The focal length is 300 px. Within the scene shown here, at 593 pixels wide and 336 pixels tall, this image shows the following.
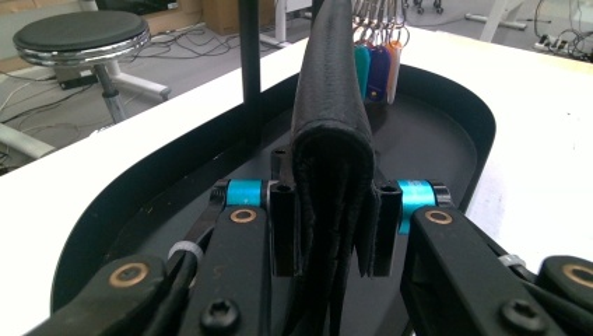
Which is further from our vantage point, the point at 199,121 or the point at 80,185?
the point at 199,121

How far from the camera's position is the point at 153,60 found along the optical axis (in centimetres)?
194.2

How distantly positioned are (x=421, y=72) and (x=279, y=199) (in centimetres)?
23.8

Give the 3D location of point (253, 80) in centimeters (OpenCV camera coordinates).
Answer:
(-2.8, -5.6, 19.5)

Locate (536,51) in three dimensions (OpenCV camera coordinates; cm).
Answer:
(174.4, -85.1, 219.1)

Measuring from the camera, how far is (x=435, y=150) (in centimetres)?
22.7

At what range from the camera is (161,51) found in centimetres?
207.2

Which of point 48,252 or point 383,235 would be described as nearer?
point 383,235

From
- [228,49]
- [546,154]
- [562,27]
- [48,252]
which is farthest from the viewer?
[562,27]

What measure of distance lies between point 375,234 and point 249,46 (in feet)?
0.466

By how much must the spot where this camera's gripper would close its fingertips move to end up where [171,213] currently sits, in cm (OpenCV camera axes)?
(-8.3, 2.4, 6.5)

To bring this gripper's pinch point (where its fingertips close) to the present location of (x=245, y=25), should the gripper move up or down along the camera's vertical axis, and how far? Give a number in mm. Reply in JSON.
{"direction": "up", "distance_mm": 83}

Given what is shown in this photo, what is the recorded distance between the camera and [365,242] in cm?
8.4

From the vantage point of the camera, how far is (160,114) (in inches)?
11.57

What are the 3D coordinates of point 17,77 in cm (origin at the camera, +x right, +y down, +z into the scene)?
(-159.3, -51.6, 172.1)

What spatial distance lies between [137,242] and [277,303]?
0.082 meters

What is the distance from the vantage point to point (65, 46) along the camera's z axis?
0.723 metres

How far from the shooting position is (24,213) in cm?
18.1

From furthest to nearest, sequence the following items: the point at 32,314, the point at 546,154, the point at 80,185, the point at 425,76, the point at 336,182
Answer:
the point at 425,76
the point at 546,154
the point at 80,185
the point at 32,314
the point at 336,182

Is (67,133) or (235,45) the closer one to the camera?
(67,133)

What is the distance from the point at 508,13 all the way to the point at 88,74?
3.076 metres

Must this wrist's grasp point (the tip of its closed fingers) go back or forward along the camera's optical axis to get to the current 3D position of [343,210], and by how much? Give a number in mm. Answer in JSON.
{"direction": "back", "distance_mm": 31}

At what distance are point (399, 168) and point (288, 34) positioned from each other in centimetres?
229.9

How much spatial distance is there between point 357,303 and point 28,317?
0.482 feet

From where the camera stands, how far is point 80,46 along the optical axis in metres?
0.731

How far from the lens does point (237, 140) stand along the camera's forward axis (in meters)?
0.218

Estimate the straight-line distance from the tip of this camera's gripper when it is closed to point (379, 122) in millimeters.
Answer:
160
